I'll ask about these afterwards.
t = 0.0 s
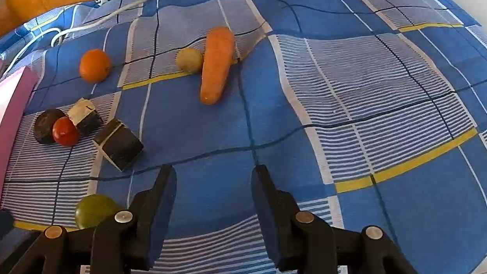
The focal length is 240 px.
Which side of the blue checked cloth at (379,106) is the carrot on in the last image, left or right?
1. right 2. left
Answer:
2
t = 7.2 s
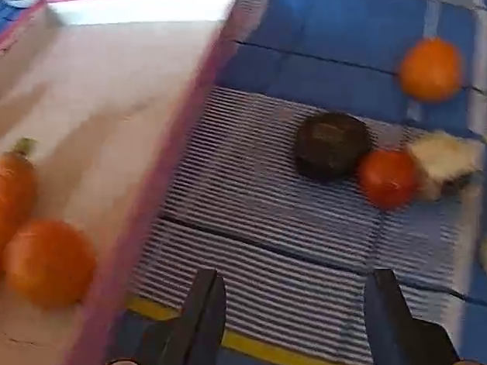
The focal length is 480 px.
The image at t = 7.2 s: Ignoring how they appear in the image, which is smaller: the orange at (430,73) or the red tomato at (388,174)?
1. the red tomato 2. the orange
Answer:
1
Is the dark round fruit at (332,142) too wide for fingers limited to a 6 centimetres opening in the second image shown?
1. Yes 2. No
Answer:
2
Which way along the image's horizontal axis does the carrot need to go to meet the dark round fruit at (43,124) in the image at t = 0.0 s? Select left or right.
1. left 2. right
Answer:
1
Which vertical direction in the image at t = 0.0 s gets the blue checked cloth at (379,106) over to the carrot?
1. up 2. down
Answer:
1
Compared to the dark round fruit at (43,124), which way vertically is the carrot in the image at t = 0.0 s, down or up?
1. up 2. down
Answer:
1
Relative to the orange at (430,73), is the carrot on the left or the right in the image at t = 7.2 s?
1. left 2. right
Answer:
1
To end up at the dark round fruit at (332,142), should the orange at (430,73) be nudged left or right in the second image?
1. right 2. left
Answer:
2
